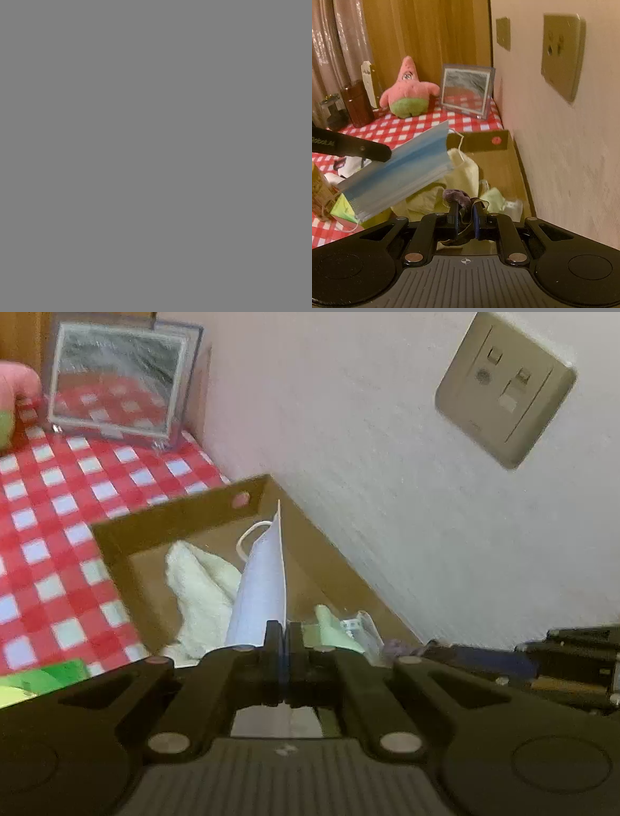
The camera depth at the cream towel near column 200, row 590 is 31 centimeters.
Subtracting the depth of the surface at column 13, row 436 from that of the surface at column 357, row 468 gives -6 centimeters.
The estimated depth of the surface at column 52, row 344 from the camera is 39 centimeters.
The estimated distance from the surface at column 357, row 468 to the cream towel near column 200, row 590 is 19 centimeters.
